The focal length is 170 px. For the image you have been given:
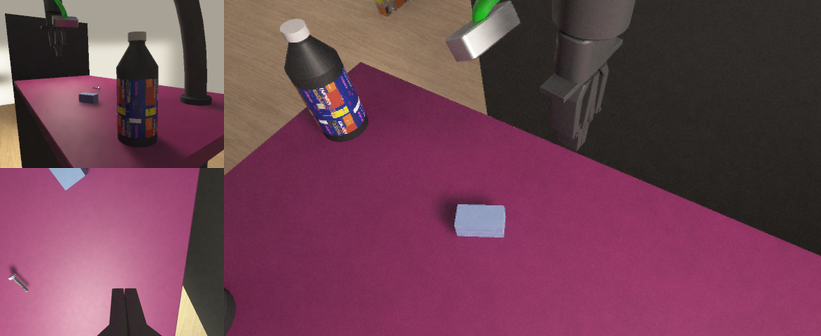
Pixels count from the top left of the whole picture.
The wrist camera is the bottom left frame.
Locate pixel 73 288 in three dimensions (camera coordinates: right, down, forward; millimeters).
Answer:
(-74, 71, 325)

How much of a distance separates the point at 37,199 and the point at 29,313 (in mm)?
257

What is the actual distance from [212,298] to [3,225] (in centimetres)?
98.7

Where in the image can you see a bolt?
(17,281)

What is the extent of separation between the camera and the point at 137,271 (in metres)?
0.30

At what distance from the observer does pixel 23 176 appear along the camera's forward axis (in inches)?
8.72

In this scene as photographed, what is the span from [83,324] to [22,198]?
285mm

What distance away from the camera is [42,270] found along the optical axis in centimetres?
30.3

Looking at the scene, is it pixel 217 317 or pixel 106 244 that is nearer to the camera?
pixel 106 244

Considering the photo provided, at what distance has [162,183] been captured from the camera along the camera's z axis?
0.22m

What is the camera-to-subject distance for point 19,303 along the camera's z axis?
35.1 centimetres

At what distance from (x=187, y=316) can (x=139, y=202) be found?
6.082 feet

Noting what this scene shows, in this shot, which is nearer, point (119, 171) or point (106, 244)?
point (119, 171)

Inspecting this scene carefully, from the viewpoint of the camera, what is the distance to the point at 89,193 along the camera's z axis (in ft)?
0.76

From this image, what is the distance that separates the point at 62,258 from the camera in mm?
288

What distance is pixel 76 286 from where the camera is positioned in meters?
0.32

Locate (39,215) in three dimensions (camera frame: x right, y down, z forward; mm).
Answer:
(-109, -54, 250)

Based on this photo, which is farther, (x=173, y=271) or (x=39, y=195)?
(x=173, y=271)
